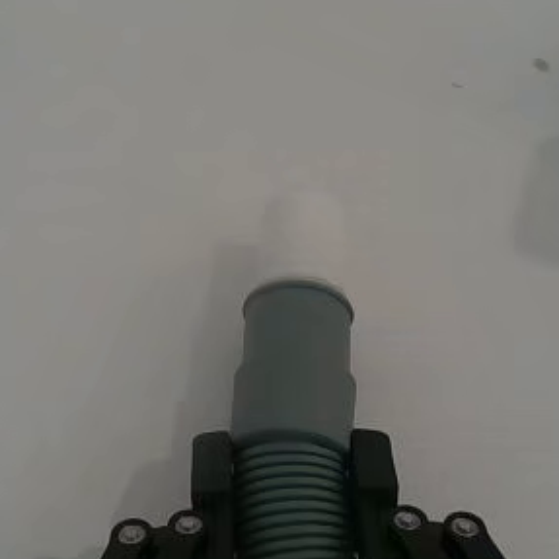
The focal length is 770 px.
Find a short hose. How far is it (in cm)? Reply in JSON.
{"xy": [297, 361], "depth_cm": 15.3}
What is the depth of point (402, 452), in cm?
15.5
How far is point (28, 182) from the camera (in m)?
0.180
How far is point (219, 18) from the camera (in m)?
0.216
